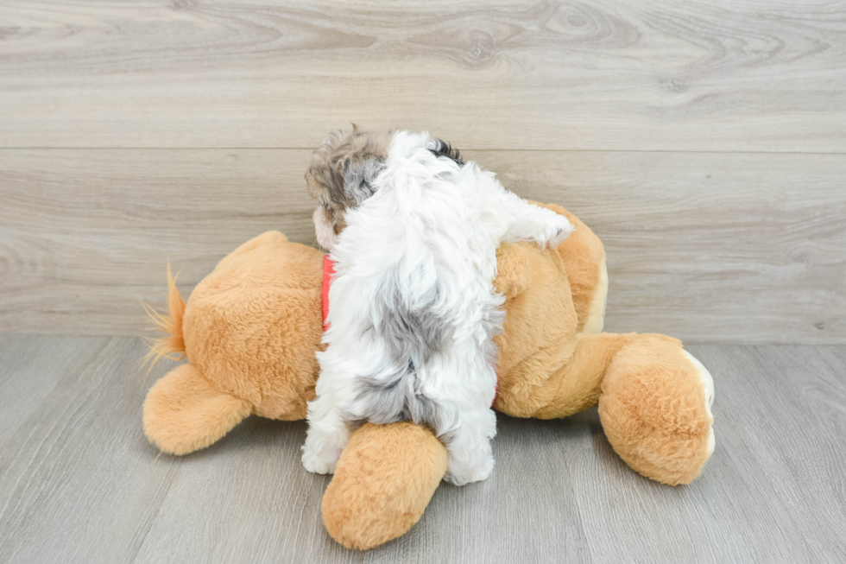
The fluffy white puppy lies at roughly 21.5 inches from the camera.
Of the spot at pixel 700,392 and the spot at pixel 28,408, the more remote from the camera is the spot at pixel 28,408.
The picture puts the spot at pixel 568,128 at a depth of 28.5 inches.
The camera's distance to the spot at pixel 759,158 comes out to 29.0 inches.
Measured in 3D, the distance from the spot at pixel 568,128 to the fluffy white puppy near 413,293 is 10.9 inches.
